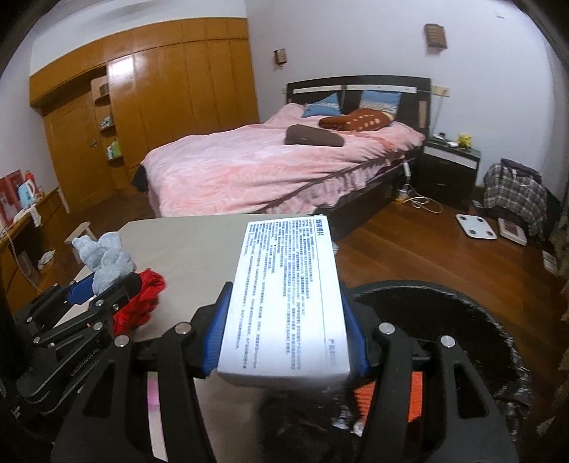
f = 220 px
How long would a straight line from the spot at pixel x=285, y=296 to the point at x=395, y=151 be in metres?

1.47m or so.

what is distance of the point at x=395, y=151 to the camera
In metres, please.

The depth is 1.24m.

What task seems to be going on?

A gripper seems to be holding a white, orange-edged object up over a table and a black container.

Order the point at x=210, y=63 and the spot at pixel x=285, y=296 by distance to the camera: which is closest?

The nearer one is the spot at pixel x=285, y=296.

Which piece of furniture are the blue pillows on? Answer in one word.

Bed

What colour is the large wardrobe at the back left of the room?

The wardrobe is brown.

